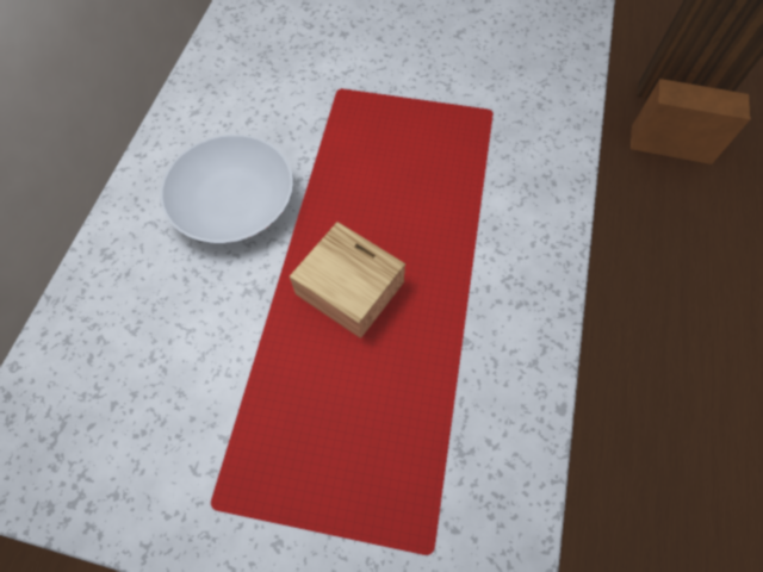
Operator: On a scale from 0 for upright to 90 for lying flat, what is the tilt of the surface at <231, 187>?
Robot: 90 degrees.
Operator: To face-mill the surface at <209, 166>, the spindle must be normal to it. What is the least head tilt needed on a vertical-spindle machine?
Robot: 39 degrees.
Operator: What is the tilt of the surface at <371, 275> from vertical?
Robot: 90 degrees.
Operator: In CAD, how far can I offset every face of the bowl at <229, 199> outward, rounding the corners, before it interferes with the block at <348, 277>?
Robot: 0.064 metres.
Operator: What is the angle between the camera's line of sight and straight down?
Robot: 26 degrees.
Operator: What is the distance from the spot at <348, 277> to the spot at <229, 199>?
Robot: 0.207 metres.
